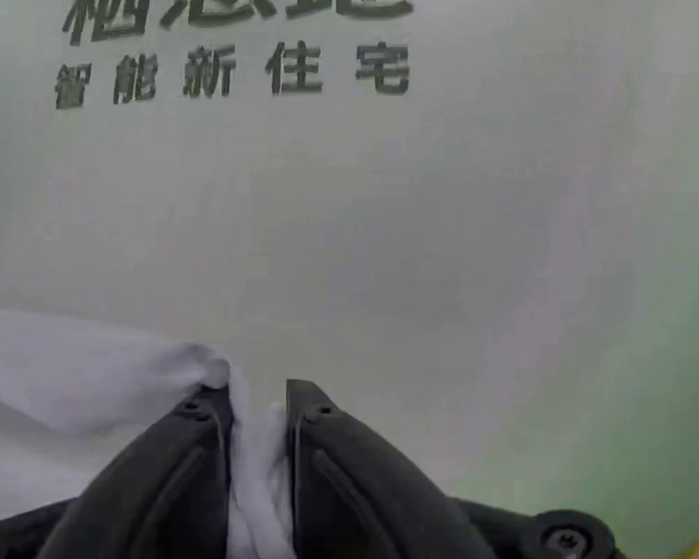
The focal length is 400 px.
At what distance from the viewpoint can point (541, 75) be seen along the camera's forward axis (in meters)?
0.259

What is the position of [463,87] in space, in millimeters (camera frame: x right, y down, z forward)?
(87, -133, 258)

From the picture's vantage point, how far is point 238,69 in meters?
0.251

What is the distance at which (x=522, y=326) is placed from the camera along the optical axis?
0.890 feet

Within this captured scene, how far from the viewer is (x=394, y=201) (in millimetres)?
262

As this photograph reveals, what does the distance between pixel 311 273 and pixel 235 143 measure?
0.104 m

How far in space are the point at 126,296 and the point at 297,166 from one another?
0.514ft

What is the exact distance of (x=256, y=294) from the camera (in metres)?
0.263

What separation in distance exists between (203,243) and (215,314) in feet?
0.164

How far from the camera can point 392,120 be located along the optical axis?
0.258 metres

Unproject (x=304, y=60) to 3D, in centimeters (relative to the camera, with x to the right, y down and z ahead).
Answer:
(-2.7, -15.5, 25.3)

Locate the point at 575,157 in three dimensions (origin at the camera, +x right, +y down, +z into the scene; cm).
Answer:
(17.4, -8.3, 26.5)

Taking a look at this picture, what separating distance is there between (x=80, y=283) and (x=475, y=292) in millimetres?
290

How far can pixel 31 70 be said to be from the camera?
239 mm

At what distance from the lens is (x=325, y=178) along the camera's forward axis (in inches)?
10.20

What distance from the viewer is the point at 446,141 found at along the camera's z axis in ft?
0.854

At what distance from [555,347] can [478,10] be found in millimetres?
258

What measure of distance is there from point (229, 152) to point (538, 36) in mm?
260
